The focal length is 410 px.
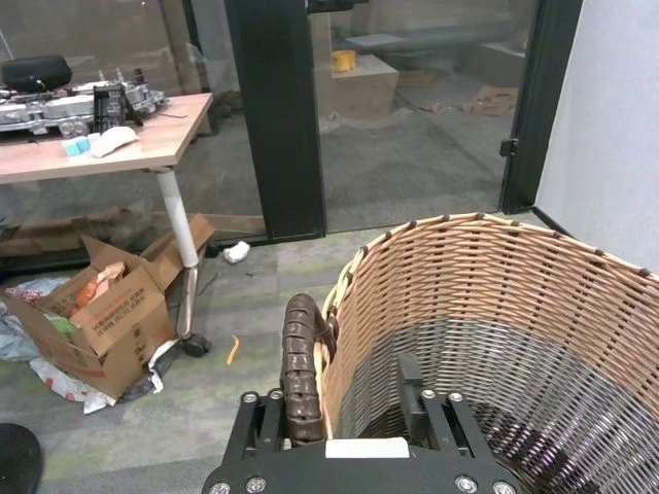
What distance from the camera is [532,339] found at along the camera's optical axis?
0.397m

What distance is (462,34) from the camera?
1.582 metres

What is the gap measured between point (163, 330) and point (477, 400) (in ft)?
3.931

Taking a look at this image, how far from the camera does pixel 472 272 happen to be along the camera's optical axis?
0.399 m

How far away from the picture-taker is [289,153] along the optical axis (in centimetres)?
173.7

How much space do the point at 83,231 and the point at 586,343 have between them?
6.901ft

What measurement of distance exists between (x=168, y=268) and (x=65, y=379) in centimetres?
49.2

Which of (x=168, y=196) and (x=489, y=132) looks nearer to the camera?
(x=168, y=196)

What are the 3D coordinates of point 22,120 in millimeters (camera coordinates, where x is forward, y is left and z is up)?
(1158, 876, 377)

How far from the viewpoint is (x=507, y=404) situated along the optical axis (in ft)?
1.378

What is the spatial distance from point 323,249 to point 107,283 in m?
0.927

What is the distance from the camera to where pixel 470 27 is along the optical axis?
1570mm

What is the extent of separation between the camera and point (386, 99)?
5.569ft

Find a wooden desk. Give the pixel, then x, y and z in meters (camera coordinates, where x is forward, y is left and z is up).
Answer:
(130, 153), at (1.024, 0.496, 0.248)

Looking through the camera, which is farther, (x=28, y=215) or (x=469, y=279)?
(x=28, y=215)

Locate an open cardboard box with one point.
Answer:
[103, 320]

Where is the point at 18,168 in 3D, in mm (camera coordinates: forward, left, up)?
(986, 756, 204)

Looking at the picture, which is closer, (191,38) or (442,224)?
(442,224)

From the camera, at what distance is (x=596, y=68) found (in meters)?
1.474
